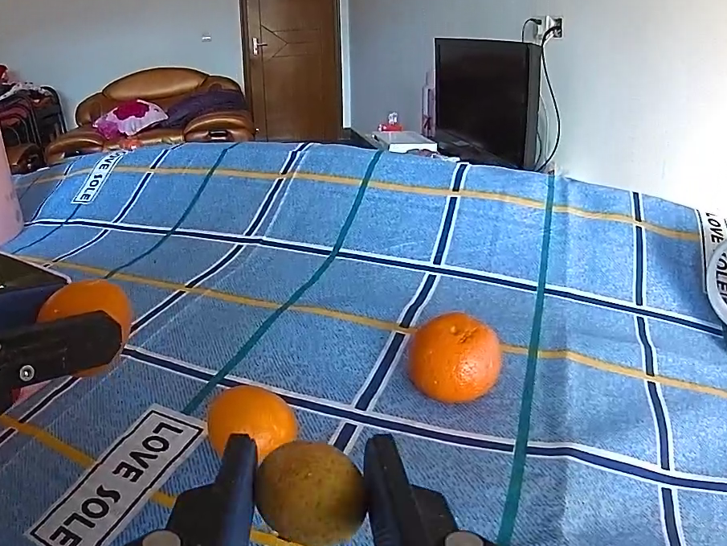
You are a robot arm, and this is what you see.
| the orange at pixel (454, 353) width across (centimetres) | 4.6 |
